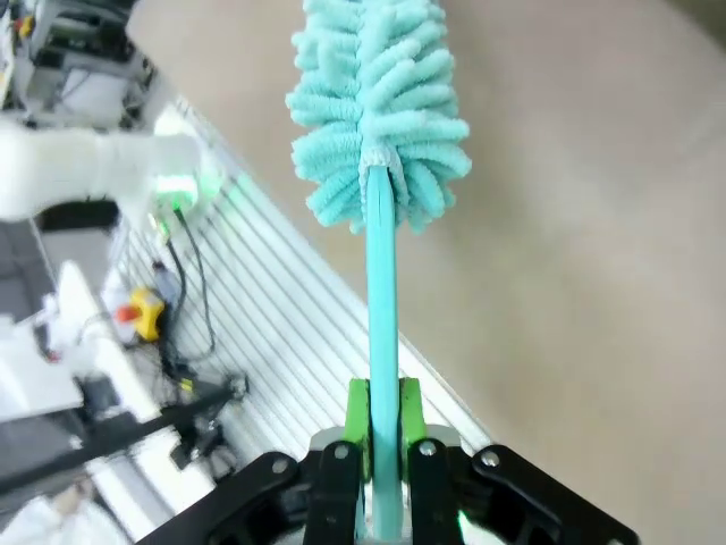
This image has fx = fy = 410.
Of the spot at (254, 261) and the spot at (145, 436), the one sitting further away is the spot at (254, 261).
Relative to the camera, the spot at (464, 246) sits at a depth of 13.5 in.
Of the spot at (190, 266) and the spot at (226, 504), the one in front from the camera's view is the spot at (226, 504).
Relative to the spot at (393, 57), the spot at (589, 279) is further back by 6.7 in.
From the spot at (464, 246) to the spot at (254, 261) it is 15.4 in.
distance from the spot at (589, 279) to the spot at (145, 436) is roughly 19.3 in
